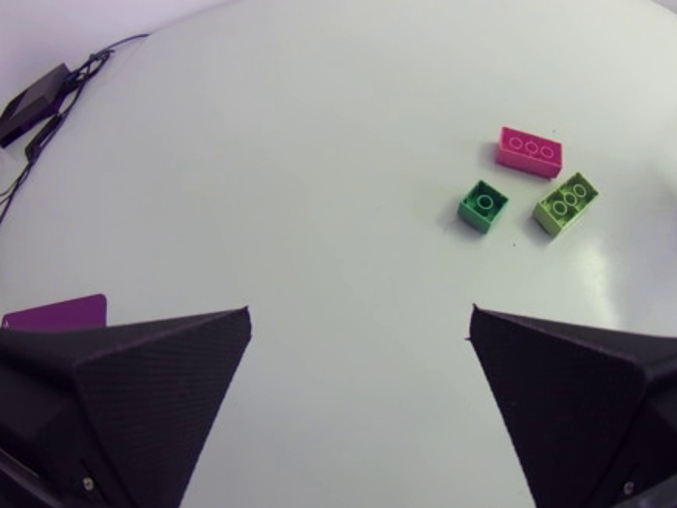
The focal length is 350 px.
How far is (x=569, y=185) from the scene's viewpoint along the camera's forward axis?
0.267 metres

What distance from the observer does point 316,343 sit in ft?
0.868

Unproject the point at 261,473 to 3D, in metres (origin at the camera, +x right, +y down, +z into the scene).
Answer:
(-0.061, 0.169, 0.228)

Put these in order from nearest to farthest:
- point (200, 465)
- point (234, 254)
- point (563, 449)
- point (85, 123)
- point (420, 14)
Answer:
point (563, 449), point (200, 465), point (234, 254), point (420, 14), point (85, 123)

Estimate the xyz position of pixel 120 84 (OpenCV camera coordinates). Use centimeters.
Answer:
(-39.2, -28.7, 48.0)

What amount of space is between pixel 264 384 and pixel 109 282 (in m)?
0.206

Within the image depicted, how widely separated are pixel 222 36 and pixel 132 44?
10.52 inches

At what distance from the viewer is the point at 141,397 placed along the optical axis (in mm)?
57

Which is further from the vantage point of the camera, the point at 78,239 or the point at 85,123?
the point at 85,123

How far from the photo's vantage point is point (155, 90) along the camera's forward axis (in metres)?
0.442

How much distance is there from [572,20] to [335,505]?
71.3cm

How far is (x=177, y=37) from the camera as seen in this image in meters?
0.509

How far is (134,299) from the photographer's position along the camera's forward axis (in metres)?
0.304

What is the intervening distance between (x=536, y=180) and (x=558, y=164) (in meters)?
0.027

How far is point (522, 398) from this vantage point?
76 mm

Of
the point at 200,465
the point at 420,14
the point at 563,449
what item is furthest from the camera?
the point at 420,14

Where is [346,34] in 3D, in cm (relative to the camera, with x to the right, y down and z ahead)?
(0.8, -30.1, 42.0)

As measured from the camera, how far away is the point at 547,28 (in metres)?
0.385

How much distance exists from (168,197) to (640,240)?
0.489 meters

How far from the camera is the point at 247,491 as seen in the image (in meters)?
0.223

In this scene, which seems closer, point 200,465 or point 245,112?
point 200,465

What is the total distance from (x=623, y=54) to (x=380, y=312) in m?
0.550

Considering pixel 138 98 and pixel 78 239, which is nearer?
pixel 78 239
